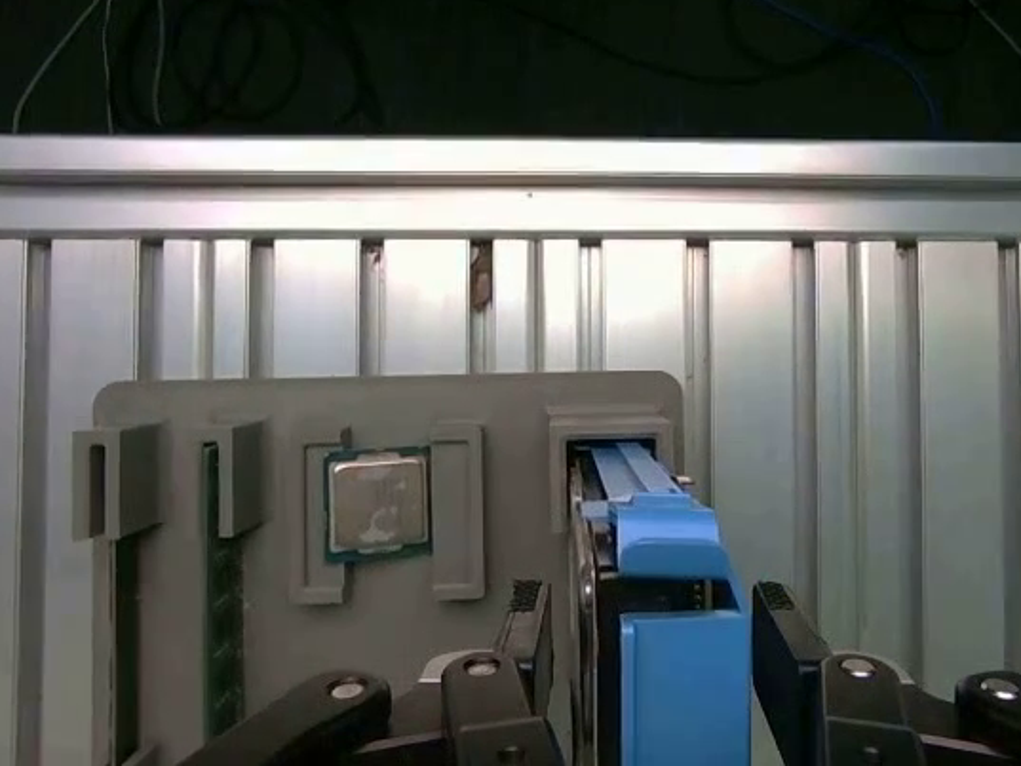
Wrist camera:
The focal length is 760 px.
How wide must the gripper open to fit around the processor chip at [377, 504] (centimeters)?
About 3.3 cm.

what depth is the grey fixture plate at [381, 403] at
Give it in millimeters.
About 264 mm.

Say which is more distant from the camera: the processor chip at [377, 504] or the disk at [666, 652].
The processor chip.

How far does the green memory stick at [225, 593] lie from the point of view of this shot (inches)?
About 9.7 in.

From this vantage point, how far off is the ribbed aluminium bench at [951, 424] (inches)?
About 11.2 in.

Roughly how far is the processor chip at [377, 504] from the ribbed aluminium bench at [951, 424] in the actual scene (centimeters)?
About 21.1 cm.

